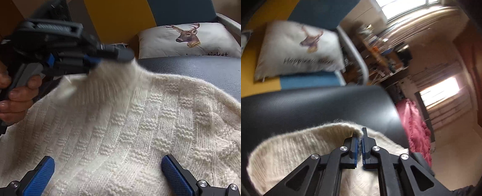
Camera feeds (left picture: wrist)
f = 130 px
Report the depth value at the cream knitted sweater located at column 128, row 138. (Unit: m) About 0.137 m from the camera.
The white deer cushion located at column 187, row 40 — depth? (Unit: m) Roughly 0.436 m from the viewpoint.
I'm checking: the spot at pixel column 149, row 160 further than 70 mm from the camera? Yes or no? Yes
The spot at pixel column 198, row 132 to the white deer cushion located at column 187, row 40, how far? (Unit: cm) roughly 46.3 cm
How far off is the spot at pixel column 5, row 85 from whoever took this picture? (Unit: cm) The spot at pixel column 5, row 85 sits about 11.2 cm away.
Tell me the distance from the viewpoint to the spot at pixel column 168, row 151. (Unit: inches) Roughly 4.4 in from the viewpoint.
